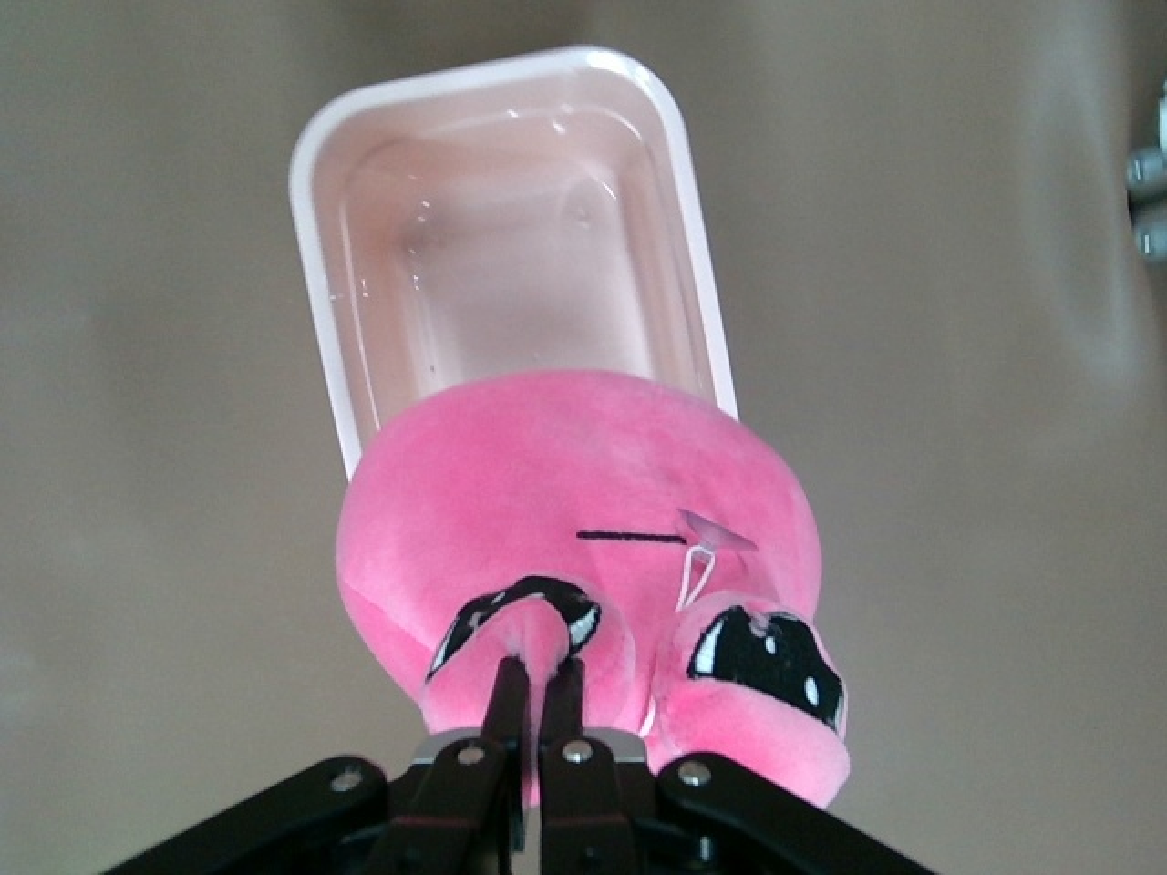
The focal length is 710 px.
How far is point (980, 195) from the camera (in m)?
0.552
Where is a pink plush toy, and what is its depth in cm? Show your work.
Location: (544, 518)
Endpoints: (341, 517), (814, 607)
Apparent size = √((814 - 341)² + (607 - 517)²) = 481 px
Physical size ≈ 14.8 cm
Depth = focal length × physical size / apparent size = 710 × 14.8 / 481 = 21.8 cm
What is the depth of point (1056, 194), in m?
0.553
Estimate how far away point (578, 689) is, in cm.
14.5
